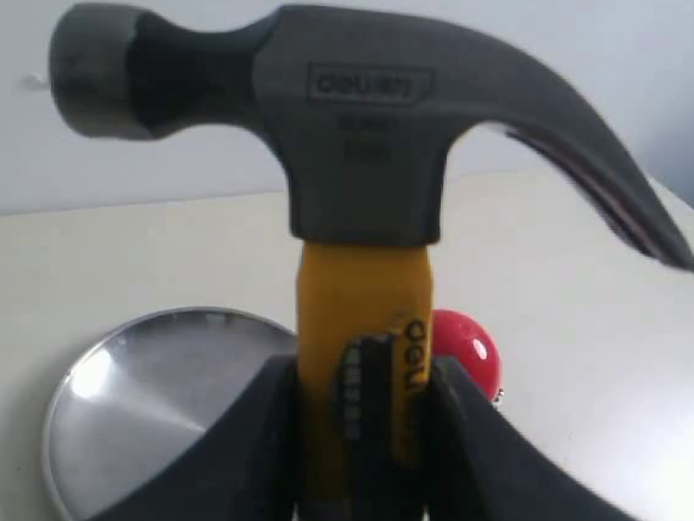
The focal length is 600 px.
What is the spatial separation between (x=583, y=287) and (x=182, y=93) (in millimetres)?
675

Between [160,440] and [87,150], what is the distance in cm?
25.4

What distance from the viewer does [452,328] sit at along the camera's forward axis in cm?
47.0

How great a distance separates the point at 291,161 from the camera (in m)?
0.091

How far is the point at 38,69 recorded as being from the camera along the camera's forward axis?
44.2 cm

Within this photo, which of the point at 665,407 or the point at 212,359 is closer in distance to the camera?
the point at 212,359

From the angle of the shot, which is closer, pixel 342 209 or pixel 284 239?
pixel 342 209

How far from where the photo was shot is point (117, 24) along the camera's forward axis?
8.7 cm

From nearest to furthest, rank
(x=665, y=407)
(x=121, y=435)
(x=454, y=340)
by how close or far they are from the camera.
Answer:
(x=121, y=435) < (x=454, y=340) < (x=665, y=407)

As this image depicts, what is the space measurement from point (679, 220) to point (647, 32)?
0.977ft

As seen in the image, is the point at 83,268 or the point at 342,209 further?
the point at 83,268

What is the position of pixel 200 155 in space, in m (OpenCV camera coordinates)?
(-0.139, -0.100, 0.569)

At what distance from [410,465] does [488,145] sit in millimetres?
732

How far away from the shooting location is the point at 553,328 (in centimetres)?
62.1

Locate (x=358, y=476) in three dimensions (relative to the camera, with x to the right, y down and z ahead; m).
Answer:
(0.002, 0.035, 0.099)

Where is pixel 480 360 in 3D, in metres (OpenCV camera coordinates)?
(0.102, 0.077, 0.462)

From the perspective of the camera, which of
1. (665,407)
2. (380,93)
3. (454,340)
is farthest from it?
(665,407)

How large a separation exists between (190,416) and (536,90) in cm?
38.8

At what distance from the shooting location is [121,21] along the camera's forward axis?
0.088 m

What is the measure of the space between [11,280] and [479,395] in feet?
1.534

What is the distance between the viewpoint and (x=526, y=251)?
0.716 meters

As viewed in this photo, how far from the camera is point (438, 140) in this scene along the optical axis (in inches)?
3.49

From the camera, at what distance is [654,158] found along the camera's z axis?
1.008 meters
